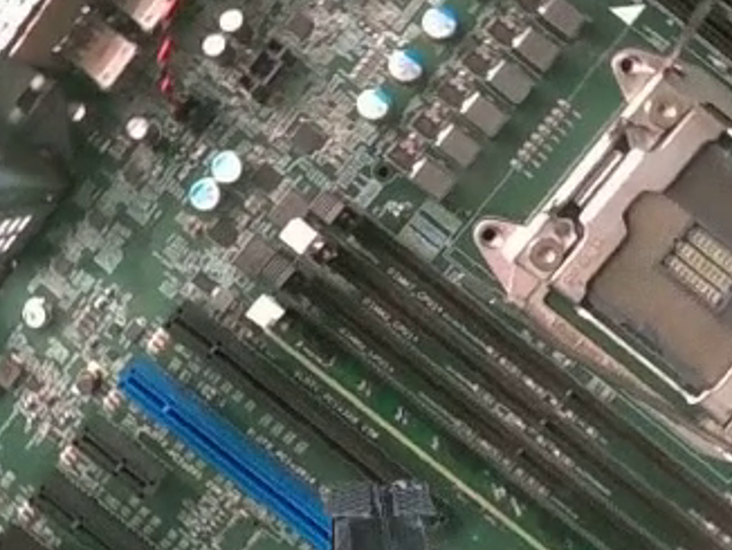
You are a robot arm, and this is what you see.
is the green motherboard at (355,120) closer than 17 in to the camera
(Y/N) Y
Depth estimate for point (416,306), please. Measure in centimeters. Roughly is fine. That's 23 cm.
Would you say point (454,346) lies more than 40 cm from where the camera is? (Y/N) N
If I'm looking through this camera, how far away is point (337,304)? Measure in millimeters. It's roughly 233 mm from the lens.
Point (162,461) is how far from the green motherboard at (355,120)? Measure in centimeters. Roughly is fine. That's roughly 11 cm.
